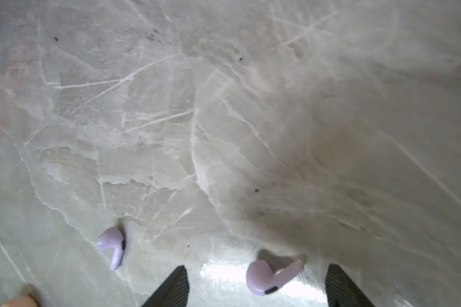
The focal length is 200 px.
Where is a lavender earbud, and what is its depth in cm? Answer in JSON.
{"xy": [111, 238], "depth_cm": 15.2}
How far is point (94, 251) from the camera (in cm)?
17.4
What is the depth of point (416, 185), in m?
0.094
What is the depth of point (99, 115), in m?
0.167
